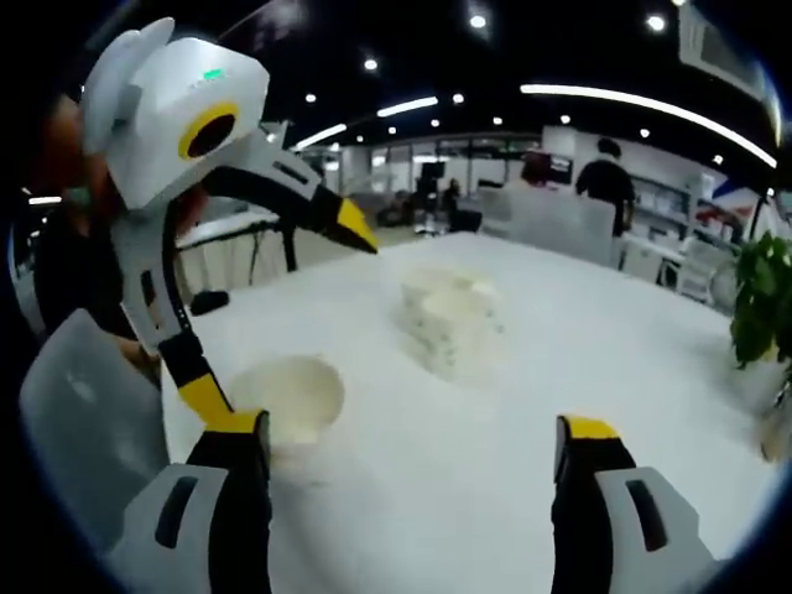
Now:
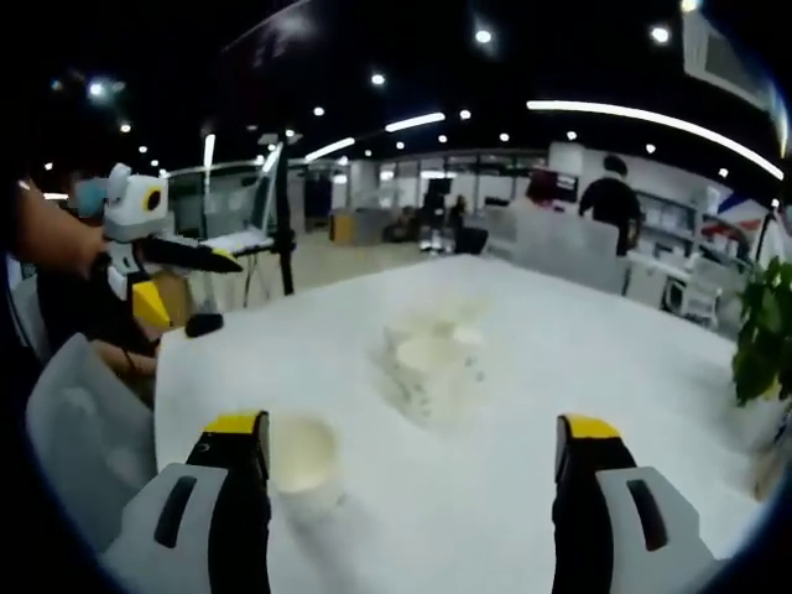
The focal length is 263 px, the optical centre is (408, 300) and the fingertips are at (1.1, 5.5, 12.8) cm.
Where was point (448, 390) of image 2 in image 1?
[470, 341]
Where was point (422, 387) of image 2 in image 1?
[448, 338]
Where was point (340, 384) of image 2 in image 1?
[359, 344]
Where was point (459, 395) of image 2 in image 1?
[479, 346]
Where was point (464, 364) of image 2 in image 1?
[485, 315]
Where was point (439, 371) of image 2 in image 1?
[463, 322]
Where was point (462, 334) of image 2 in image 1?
[481, 288]
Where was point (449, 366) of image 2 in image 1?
[472, 317]
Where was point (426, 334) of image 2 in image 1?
[448, 288]
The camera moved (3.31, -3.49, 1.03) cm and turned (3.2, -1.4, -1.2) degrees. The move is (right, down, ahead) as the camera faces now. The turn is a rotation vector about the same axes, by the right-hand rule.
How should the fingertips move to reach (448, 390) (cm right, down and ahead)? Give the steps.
Match in image 1: (470, 341)
Lens distortion: too large to triangulate
Depth: about 27.0 cm
Right of the camera: about 4.3 cm
Down from the camera: about 9.7 cm
From the fingertips = (right, down, depth) - fingertips = (4.3, 9.7, 27.0) - (1.1, 5.5, 12.8) = (3.2, 4.2, 14.2) cm
Is that point where the fingertips would close? no
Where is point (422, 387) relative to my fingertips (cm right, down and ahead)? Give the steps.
Match in image 1: (448, 338)
Lens distortion: too large to triangulate
Depth: about 26.0 cm
Right of the camera: about 1.5 cm
Down from the camera: about 9.0 cm
From the fingertips = (right, down, depth) - fingertips = (1.5, 9.0, 26.0) - (1.1, 5.5, 12.8) = (0.4, 3.5, 13.2) cm
Is that point where the fingertips would close? no
